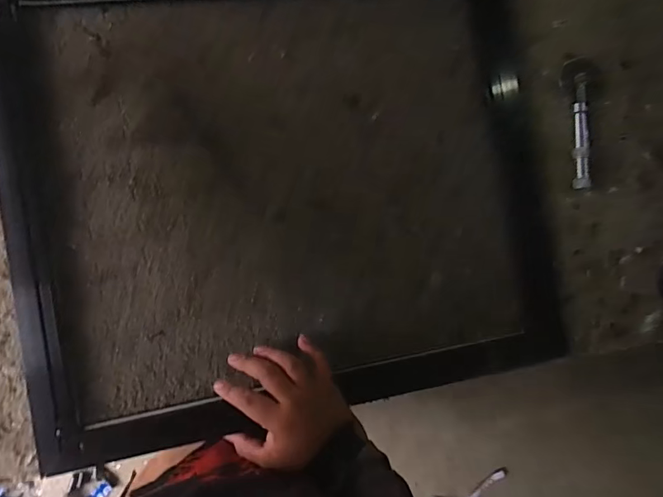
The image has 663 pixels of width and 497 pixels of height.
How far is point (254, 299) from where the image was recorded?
0.495 meters

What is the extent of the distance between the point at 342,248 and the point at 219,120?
20.4 cm

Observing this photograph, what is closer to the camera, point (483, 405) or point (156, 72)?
point (156, 72)

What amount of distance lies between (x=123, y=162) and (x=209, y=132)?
10.0 cm

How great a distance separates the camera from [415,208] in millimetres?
521

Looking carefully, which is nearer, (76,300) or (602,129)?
(76,300)

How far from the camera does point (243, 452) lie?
0.465 meters

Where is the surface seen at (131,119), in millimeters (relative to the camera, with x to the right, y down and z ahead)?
(-222, -143, 479)

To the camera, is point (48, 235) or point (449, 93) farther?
point (449, 93)

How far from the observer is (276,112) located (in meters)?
0.500

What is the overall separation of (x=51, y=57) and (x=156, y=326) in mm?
310

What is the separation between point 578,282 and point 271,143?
1.352 feet

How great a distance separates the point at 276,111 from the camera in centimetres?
50.0

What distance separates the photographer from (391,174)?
518 mm

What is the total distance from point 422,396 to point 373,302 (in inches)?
35.21

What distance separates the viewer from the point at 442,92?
53.1 centimetres

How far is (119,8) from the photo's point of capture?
0.479 meters

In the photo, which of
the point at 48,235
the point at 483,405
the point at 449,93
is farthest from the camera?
the point at 483,405

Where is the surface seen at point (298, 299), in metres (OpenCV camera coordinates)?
(-0.038, 0.060, 0.507)

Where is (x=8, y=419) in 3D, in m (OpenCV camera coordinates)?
(-0.333, 0.176, 0.445)

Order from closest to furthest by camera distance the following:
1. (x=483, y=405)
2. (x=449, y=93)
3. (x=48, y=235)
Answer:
(x=48, y=235)
(x=449, y=93)
(x=483, y=405)

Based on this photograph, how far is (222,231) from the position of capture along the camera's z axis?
49.3cm

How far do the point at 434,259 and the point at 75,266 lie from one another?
403 mm
